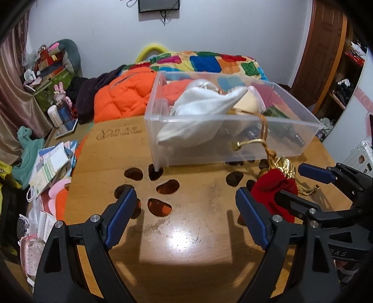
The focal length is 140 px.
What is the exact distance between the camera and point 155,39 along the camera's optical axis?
1164 millimetres

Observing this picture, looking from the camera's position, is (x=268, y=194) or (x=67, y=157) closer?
(x=268, y=194)

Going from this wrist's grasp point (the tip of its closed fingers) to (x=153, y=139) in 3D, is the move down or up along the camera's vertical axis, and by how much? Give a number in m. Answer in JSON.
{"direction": "up", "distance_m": 0.045}

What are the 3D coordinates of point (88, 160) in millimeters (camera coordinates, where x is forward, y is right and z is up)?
(182, -151, -15)

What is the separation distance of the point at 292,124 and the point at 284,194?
0.088 m

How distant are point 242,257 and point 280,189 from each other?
85 millimetres

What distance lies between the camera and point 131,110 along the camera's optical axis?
0.996 feet

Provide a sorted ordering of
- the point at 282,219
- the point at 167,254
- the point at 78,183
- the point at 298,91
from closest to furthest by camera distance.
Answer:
1. the point at 282,219
2. the point at 167,254
3. the point at 78,183
4. the point at 298,91

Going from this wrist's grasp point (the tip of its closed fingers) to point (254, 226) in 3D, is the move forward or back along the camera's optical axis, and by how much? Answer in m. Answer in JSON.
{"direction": "back", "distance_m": 0.057}

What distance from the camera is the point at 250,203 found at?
0.087 meters

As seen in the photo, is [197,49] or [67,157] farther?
[197,49]

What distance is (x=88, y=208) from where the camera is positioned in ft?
0.434

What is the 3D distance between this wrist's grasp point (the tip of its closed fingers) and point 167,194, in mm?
36

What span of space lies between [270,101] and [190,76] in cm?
19.6

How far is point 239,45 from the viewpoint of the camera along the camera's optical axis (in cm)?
132.7

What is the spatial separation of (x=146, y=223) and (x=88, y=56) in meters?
1.823

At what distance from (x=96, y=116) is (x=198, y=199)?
12.77 inches

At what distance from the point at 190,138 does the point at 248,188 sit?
0.313ft

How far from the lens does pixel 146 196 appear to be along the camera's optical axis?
151mm

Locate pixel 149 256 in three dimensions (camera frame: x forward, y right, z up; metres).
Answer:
(0.105, -0.036, -0.100)

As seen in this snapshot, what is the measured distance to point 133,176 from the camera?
170 mm

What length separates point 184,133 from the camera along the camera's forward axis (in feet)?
0.447

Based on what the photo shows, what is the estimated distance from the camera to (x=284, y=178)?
13.5 cm

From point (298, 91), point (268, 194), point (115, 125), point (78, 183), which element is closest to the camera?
point (268, 194)

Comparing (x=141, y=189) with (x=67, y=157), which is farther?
(x=67, y=157)

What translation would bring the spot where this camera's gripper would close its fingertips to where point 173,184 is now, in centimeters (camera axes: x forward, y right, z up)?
(3.3, -1.6, -0.6)

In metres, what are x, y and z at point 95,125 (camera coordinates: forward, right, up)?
(0.242, -0.182, 0.049)
